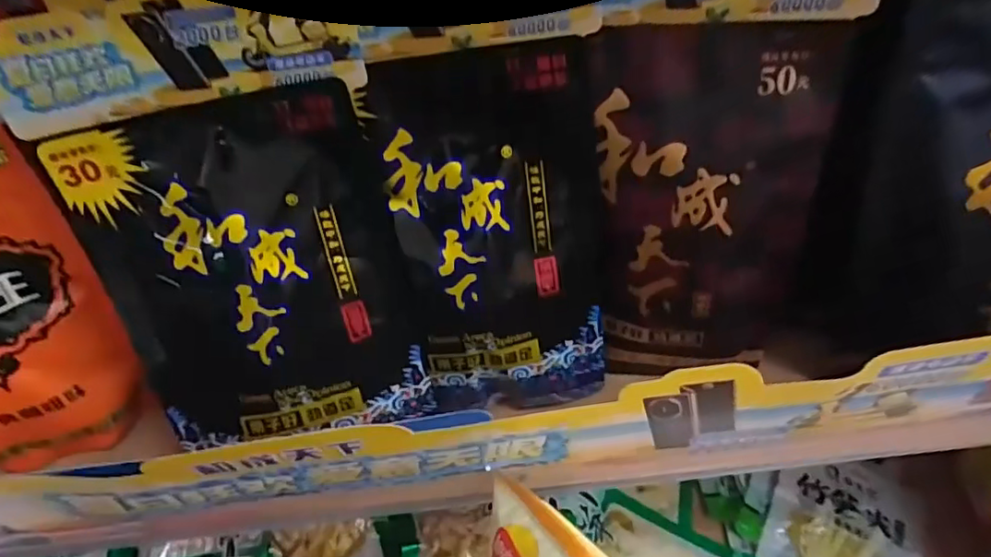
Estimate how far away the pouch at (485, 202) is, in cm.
32.1
